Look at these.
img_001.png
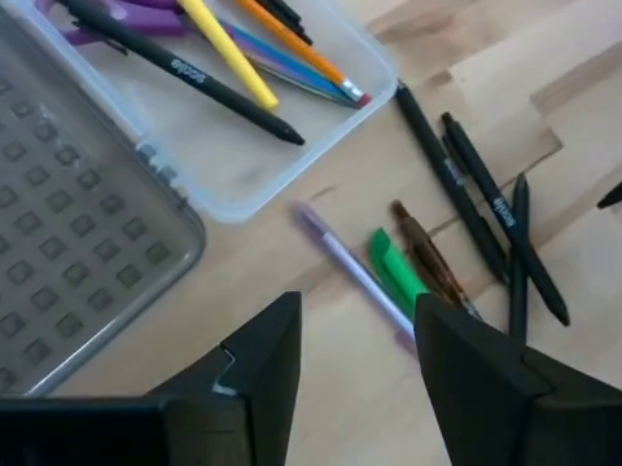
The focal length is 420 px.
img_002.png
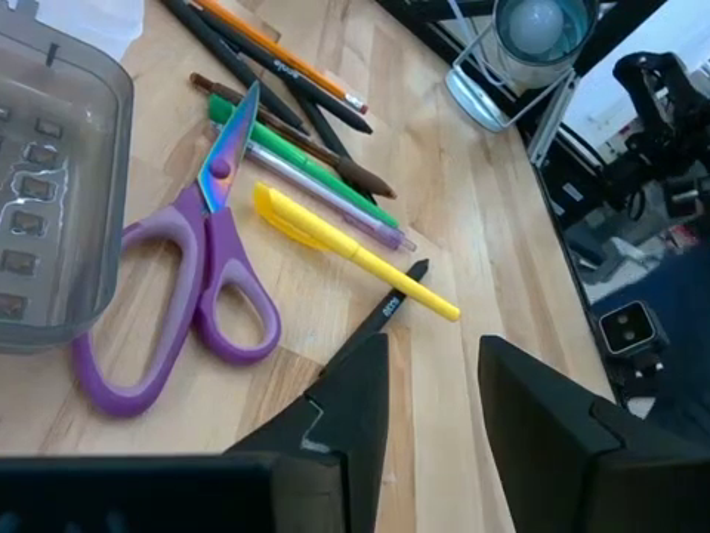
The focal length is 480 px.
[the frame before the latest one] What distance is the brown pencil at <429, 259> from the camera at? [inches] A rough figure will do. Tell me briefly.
Somewhere near 9 inches.
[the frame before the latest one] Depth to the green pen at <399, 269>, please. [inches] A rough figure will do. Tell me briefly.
Its depth is about 9 inches.
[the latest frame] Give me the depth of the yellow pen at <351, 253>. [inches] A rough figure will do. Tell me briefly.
Roughly 8 inches.
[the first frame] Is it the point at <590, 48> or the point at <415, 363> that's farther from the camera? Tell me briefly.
I think the point at <590, 48>.
